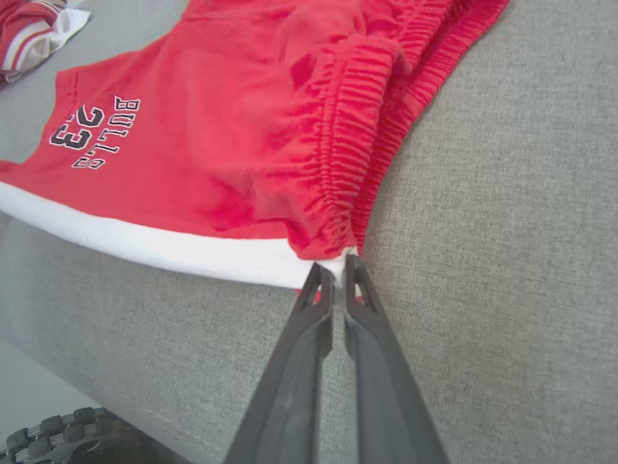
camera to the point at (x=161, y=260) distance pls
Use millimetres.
150
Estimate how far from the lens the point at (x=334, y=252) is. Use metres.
0.106
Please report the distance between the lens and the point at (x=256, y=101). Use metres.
0.164
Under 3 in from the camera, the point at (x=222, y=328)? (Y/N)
N
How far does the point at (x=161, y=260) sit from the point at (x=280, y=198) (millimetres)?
67
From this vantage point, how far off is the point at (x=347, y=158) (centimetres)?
11.9
